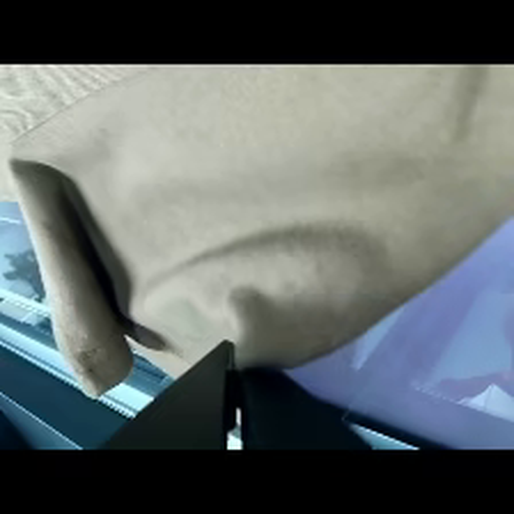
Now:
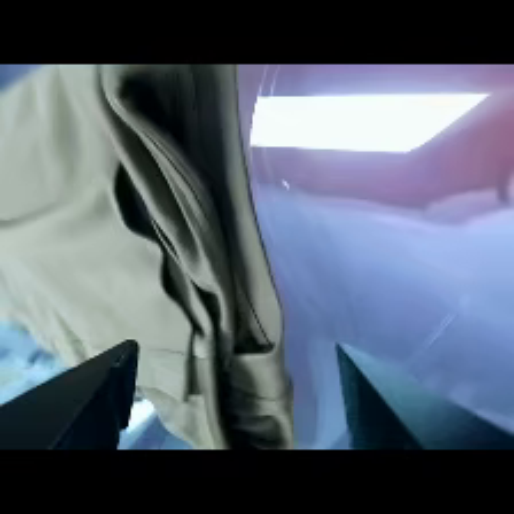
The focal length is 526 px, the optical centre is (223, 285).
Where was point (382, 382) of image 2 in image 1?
on the gripper
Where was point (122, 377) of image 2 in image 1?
on the gripper
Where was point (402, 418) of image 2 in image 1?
on the gripper
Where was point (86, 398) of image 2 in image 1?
on the gripper
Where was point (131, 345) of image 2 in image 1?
on the gripper
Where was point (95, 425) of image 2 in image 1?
on the gripper
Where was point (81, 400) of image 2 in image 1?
on the gripper
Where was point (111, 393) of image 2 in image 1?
on the gripper
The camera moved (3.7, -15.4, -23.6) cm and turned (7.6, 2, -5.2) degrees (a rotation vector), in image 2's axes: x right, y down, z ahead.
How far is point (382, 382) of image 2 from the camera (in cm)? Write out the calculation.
In image 1: it moves with the camera, so can't triangulate
Estimated depth ≈ 13.1 cm
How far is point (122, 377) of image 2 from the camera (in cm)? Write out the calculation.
In image 1: it moves with the camera, so can't triangulate
Estimated depth ≈ 15.0 cm
